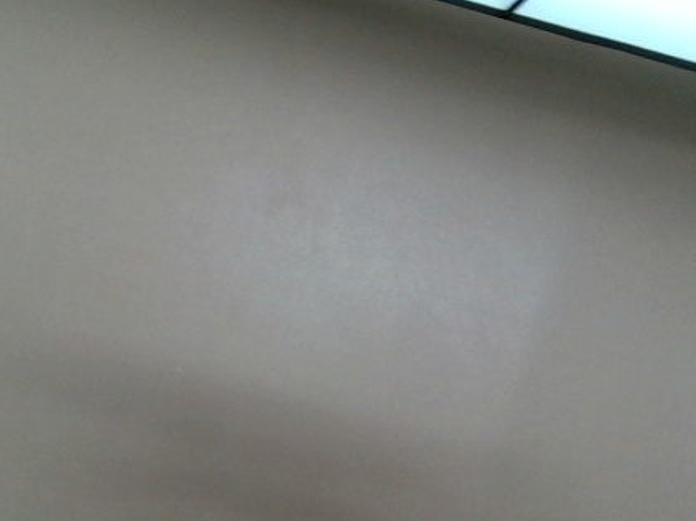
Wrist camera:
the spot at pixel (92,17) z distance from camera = 54 centimeters
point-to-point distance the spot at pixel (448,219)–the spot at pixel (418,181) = 4 centimeters
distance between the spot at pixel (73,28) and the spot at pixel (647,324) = 54 centimeters
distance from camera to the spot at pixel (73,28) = 54 centimeters
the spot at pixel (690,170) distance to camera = 55 centimeters
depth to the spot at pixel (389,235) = 54 centimeters
